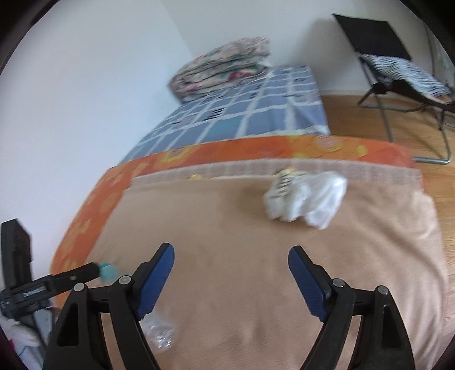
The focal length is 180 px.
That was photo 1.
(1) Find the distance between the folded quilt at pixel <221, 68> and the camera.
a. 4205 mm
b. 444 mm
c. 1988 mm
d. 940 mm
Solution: d
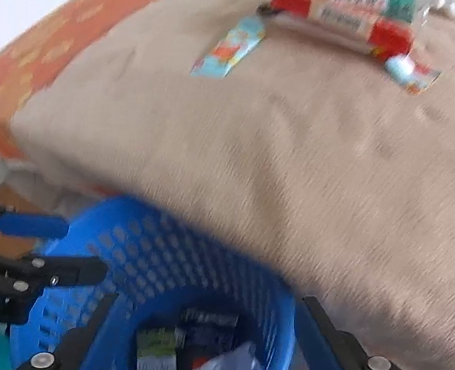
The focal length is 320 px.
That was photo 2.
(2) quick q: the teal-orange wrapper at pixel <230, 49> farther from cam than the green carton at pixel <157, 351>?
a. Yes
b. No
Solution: b
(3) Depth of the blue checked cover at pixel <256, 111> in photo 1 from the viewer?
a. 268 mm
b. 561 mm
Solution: b
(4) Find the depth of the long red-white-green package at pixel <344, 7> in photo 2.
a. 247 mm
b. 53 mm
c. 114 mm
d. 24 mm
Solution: a
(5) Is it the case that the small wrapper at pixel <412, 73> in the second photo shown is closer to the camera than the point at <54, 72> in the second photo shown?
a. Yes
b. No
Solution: a
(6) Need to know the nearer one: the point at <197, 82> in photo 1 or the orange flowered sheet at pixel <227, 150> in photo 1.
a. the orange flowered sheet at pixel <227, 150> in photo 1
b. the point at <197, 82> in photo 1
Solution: a
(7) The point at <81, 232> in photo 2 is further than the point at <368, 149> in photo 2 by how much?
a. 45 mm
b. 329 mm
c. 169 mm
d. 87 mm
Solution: d
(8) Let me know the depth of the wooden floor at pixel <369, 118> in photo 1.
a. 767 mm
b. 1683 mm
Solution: a
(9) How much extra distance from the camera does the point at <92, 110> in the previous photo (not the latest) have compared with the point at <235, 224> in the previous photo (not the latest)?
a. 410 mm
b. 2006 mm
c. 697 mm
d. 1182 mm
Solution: a
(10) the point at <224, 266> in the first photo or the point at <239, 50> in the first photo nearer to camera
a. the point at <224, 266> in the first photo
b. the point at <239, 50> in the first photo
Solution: a
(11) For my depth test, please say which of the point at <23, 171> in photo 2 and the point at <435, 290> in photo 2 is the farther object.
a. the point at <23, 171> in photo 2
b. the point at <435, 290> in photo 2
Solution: a
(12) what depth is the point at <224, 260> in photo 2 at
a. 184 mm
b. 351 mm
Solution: b
